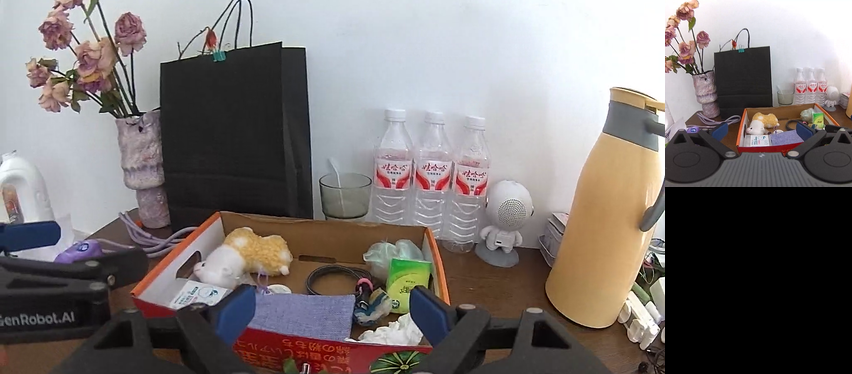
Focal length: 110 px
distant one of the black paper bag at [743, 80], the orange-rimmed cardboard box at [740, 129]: black paper bag
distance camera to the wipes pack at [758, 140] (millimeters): 304
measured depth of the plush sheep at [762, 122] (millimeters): 396
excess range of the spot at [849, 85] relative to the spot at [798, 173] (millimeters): 469
